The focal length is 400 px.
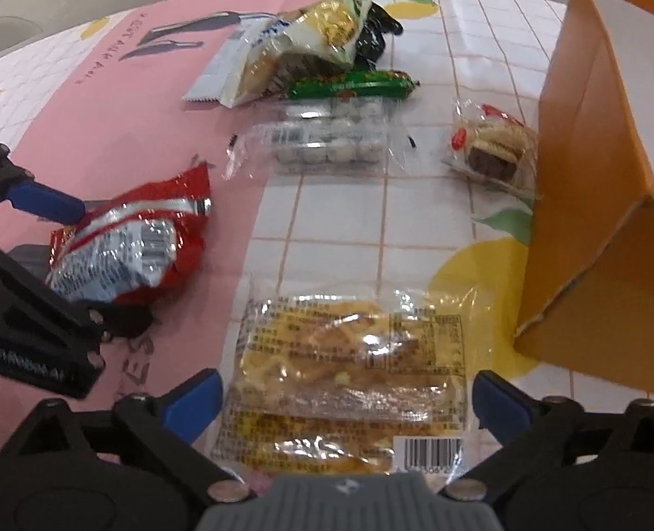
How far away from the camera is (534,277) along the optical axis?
170 millimetres

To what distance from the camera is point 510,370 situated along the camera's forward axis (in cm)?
16.7

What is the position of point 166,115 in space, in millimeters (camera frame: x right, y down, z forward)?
(-126, -117, 284)

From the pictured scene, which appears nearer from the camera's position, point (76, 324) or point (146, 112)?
point (76, 324)

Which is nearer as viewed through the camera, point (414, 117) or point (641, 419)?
point (641, 419)

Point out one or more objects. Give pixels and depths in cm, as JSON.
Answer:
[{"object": "chip bag", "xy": [301, 45], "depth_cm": 22.7}]

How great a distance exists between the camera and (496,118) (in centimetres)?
21.4

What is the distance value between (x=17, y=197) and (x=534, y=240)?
27.6 centimetres

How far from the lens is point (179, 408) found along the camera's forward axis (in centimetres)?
9.2

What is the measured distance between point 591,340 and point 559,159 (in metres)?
0.09

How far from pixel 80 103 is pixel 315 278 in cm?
31.5

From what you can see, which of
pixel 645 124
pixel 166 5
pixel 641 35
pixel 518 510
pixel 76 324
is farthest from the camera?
pixel 166 5

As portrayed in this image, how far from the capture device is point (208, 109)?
28.0cm

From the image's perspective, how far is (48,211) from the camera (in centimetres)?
18.9

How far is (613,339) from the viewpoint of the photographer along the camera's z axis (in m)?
0.13

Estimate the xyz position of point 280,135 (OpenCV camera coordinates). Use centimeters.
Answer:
(-2.9, -7.9, 23.6)

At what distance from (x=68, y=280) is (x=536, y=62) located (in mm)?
383

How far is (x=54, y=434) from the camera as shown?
0.07m
